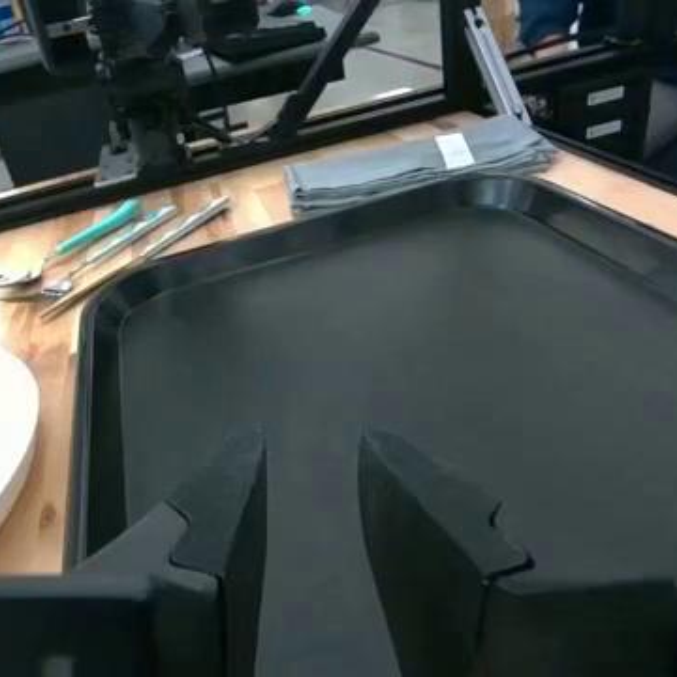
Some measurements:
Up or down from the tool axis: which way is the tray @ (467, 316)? down
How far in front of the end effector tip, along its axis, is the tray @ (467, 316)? approx. 0.281 m
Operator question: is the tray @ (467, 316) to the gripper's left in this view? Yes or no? no
